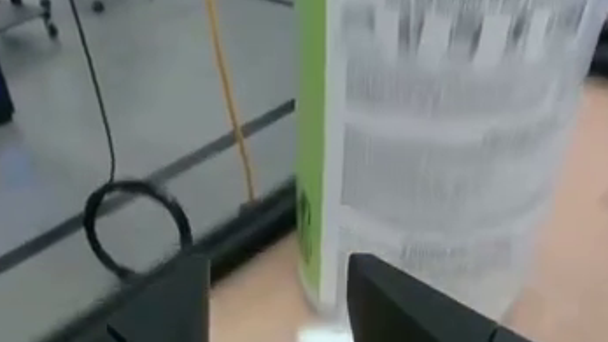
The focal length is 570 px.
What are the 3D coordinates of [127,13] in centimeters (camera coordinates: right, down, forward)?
(-100.4, -89.4, 310.8)

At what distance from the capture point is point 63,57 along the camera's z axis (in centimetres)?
263.7

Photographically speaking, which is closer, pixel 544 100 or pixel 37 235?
pixel 544 100

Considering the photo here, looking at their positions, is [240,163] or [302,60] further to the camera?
[240,163]

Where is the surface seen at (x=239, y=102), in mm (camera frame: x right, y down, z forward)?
(-258, -266, 2202)

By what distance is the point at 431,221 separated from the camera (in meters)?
0.214

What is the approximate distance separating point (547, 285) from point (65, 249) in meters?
1.460

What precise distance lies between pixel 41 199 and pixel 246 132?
736mm

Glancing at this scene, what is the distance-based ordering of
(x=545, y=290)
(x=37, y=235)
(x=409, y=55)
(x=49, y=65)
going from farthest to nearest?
(x=49, y=65), (x=37, y=235), (x=545, y=290), (x=409, y=55)

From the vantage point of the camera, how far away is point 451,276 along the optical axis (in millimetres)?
228

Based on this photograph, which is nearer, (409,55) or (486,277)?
(409,55)

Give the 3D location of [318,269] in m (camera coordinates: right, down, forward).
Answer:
(0.005, 0.045, 0.261)

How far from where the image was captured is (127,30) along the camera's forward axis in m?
2.885

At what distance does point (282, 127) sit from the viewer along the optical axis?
2.040 m

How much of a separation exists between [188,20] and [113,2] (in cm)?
62.4

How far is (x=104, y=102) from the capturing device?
2247mm

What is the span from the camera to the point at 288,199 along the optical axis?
1.079 feet

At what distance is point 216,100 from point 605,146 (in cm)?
191.9

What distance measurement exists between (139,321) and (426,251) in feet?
0.533

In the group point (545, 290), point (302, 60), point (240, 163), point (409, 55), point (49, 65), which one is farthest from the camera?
point (49, 65)

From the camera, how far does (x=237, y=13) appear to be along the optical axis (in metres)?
3.017

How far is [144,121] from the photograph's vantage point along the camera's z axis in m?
2.101

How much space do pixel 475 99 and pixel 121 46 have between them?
2756 millimetres
